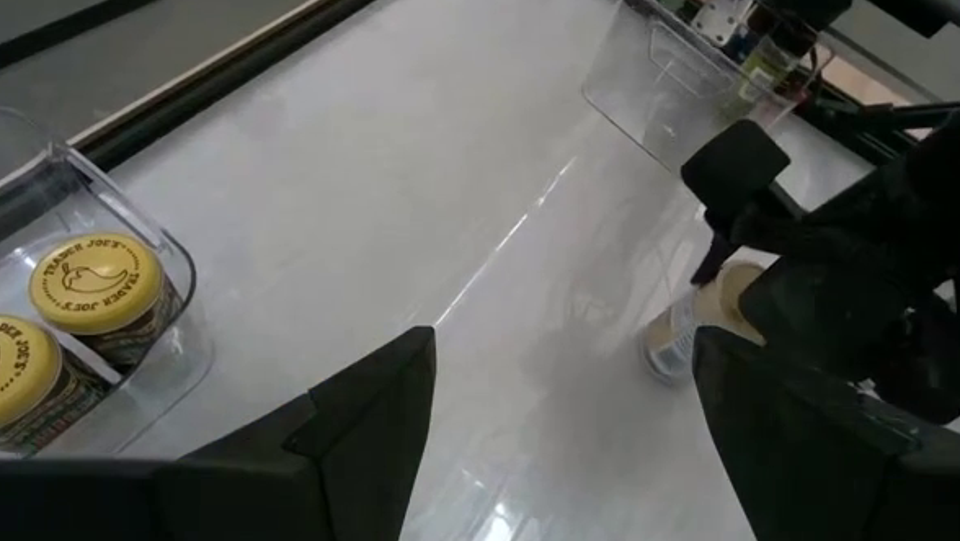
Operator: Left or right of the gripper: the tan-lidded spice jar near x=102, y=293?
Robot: left
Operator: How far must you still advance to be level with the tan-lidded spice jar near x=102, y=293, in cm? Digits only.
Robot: 12.3
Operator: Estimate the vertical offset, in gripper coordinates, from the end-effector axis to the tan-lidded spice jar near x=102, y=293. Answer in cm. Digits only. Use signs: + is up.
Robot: -4.3
